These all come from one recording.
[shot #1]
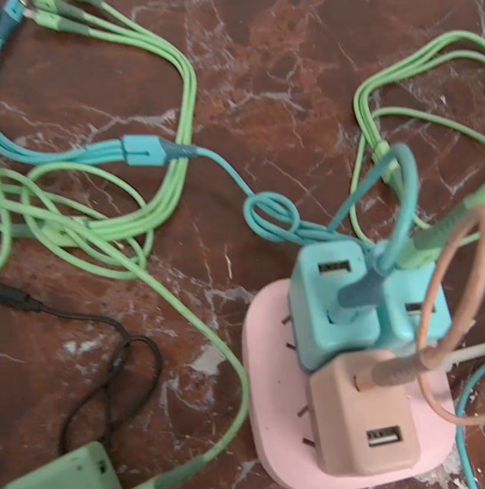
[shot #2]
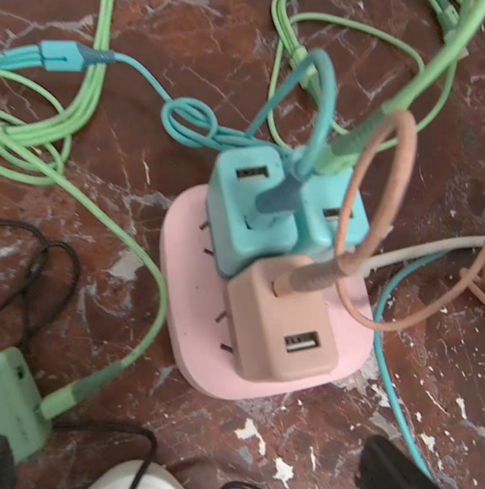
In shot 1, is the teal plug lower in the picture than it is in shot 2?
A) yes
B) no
A
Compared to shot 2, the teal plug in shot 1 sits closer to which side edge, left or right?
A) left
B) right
B
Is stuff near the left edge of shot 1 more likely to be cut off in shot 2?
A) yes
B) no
A
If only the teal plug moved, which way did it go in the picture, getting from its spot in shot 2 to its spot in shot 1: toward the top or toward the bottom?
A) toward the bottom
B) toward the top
A
